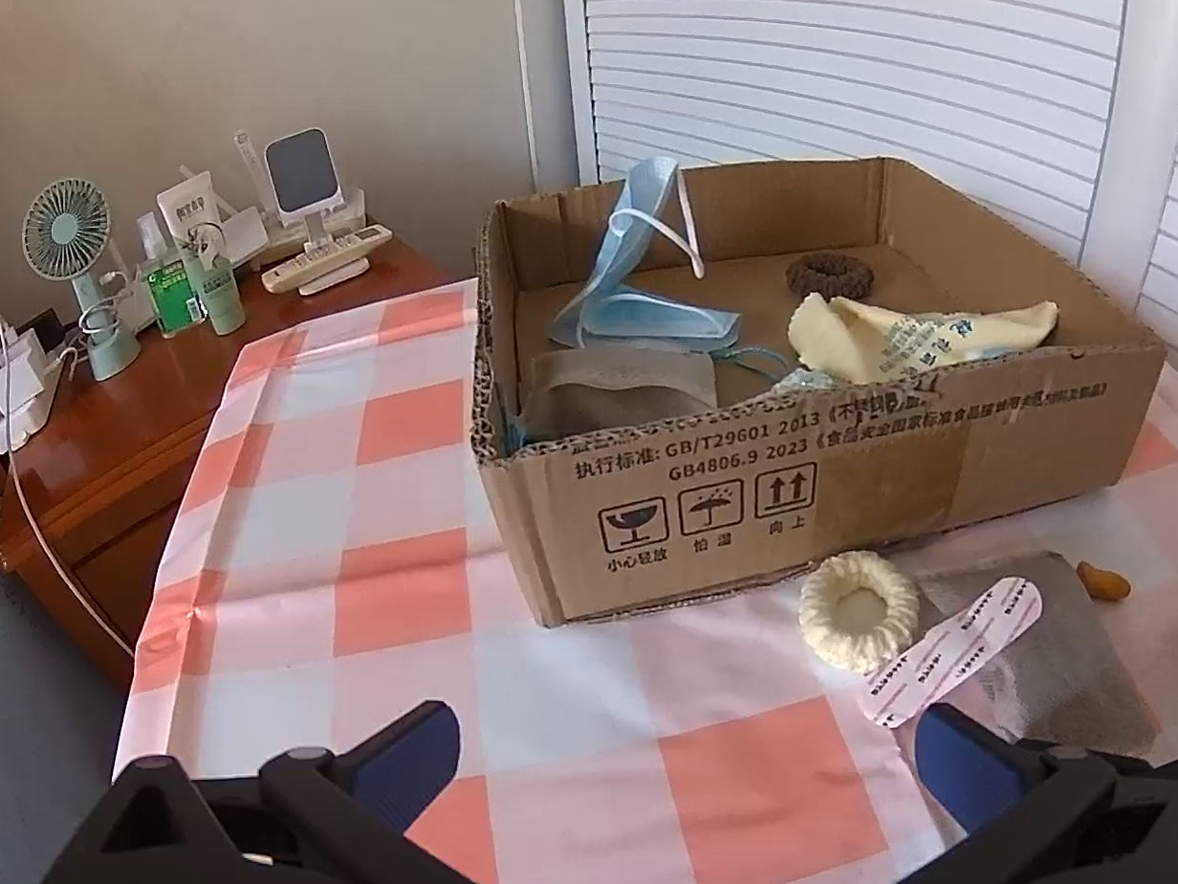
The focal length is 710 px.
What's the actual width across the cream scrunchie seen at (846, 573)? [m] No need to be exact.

I'd estimate 0.04 m.

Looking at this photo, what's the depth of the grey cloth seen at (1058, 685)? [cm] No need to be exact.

20 cm, roughly.

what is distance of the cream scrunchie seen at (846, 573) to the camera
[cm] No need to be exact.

The depth is 24 cm.

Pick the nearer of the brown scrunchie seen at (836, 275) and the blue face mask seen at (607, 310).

That would be the blue face mask.

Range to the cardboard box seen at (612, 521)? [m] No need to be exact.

Roughly 0.21 m from the viewpoint.

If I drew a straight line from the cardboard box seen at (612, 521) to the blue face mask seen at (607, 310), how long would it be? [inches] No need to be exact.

Approximately 6 in.

